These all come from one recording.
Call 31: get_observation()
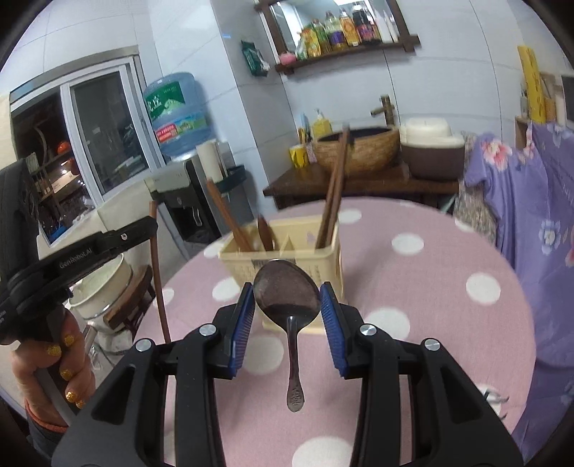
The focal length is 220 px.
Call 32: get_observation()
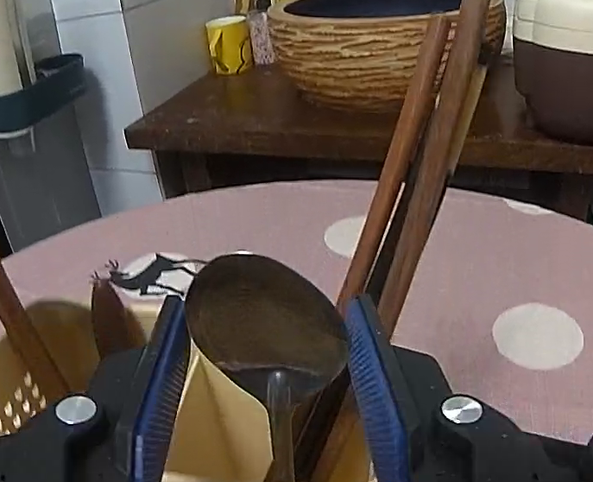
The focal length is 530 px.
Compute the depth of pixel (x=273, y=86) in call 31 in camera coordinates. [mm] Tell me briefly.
About 981 mm from the camera.
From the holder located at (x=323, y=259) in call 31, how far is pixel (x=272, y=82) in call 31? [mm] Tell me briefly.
1125 mm
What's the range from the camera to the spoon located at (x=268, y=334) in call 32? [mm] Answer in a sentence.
It's about 129 mm away.
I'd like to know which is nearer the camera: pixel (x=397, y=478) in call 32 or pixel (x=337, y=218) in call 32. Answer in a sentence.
Pixel (x=397, y=478) in call 32 is nearer.
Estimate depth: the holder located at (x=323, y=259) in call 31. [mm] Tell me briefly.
215 mm.
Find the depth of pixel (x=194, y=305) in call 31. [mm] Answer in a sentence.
That's 422 mm.
